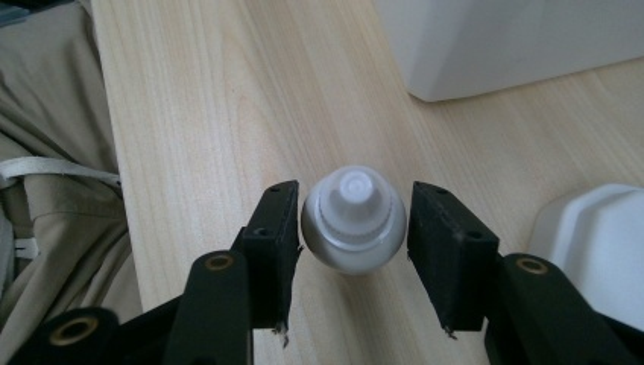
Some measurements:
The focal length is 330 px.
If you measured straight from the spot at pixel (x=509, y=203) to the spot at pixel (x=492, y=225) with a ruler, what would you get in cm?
1.3 cm.
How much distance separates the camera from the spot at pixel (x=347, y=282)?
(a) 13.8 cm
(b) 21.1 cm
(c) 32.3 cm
(a) 13.8 cm
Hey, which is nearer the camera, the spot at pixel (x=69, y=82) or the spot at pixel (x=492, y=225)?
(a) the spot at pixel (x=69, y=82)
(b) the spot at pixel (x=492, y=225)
(b) the spot at pixel (x=492, y=225)
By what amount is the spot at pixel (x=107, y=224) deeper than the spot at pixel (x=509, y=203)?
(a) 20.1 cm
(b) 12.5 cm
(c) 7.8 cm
(b) 12.5 cm
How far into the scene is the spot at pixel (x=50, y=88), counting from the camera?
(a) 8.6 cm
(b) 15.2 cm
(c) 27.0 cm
(c) 27.0 cm
